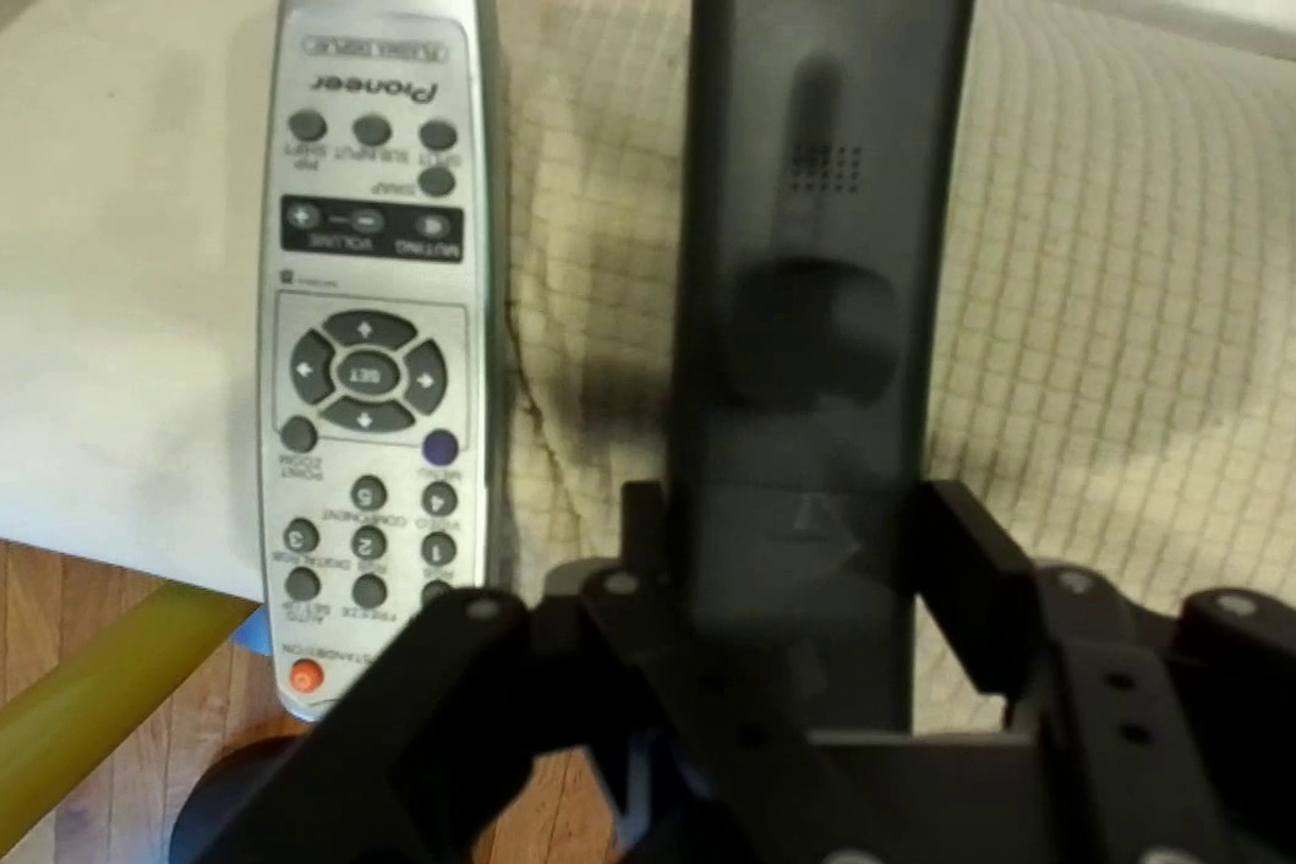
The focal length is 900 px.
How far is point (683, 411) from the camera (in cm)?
17.0
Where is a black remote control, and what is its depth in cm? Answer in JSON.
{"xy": [811, 428], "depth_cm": 16.7}
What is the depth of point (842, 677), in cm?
17.4
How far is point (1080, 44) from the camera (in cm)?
22.1
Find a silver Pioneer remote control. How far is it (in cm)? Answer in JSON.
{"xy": [371, 305], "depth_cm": 17.4}
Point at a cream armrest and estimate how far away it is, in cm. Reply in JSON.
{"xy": [77, 332], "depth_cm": 20.2}
